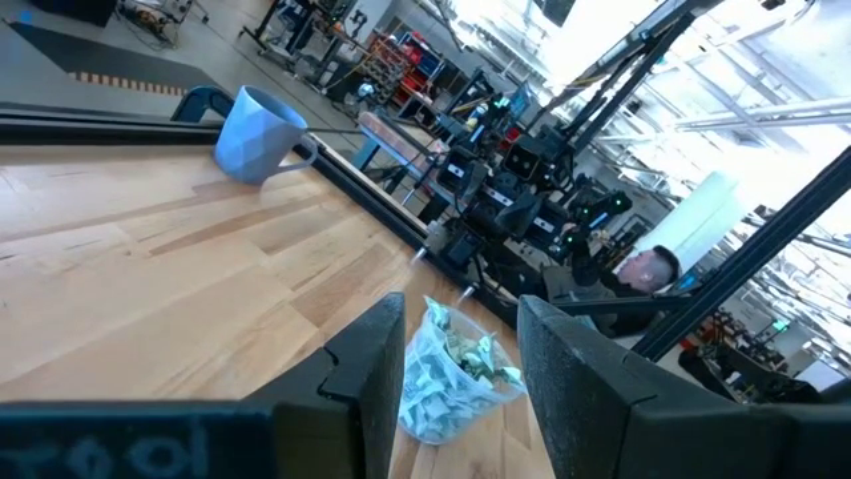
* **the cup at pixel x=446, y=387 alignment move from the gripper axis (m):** 0.003 right / 0.161 down
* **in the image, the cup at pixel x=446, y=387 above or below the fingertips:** below
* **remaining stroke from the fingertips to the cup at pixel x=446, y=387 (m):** 0.177
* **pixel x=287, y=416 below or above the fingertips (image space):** below
